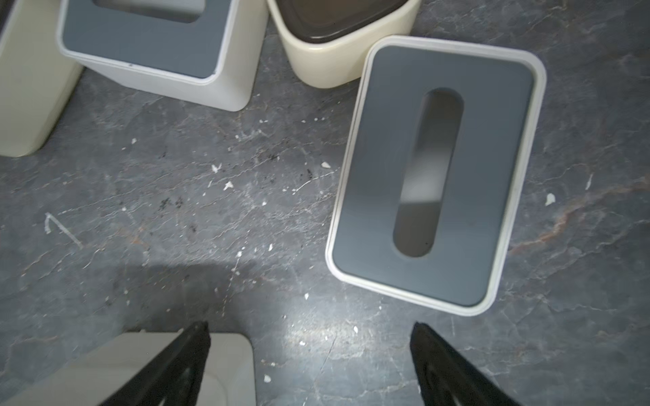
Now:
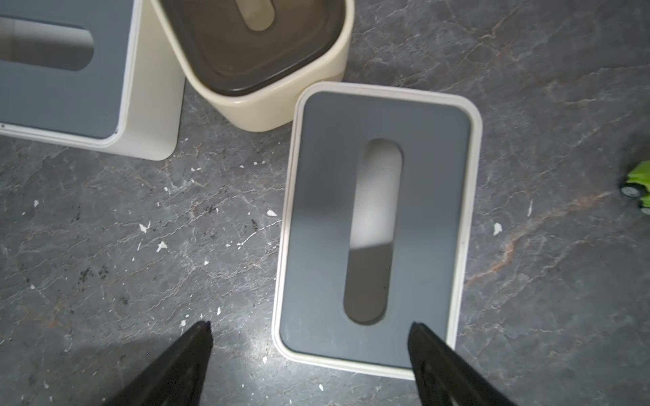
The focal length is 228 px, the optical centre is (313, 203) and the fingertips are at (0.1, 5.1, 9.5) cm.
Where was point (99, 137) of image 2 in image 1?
[200, 77]
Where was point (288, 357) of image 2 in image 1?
[338, 278]
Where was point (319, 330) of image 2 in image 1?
[369, 257]
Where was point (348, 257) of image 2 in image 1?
[399, 206]
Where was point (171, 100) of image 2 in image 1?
[251, 58]
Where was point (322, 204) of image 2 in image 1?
[381, 148]
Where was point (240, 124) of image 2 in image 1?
[309, 78]
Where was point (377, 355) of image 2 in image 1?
[421, 285]
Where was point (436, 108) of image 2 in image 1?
[500, 64]
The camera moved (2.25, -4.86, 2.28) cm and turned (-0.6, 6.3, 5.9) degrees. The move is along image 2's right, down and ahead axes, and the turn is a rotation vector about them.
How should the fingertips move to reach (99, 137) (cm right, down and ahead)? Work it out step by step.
In image 1: (200, 77)
Lens distortion: small, but non-square pixels can throw off triangulation
Depth ≈ 15.9 cm
Right of the camera ≈ -15.0 cm
Down from the camera ≈ -4.3 cm
From the fingertips = (right, down, depth) − fingertips = (-15.0, -4.3, 15.9) − (0.1, 5.1, 9.5) = (-15.1, -9.4, 6.4) cm
Would closing now pinch that exact spot? no
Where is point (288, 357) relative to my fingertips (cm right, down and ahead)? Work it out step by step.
In image 1: (338, 278)
Lens distortion: small
Without the rotation = (338, 278) rotated by (0.6, -6.3, -5.9) degrees = (320, 273)
Shift in y = 273 − 357 = -84 px
Pixels from centre = 273 − 203 = 70 px
Depth = (focal length × move down − pixels from centre × move ahead) / shift = (228 × (-4.86) − 70 × 2.28) / (-84) = (-1108.08 − 159.6) / (-84) = -1267.68 / (-84) = 15.1 cm
Right of the camera ≈ -1.6 cm
Down from the camera ≈ 9.5 cm
From the fingertips = (right, down, depth) − fingertips = (-1.6, 9.5, 15.1) − (0.1, 5.1, 9.5) = (-1.7, 4.4, 5.6) cm
Would closing now pinch that exact spot? no
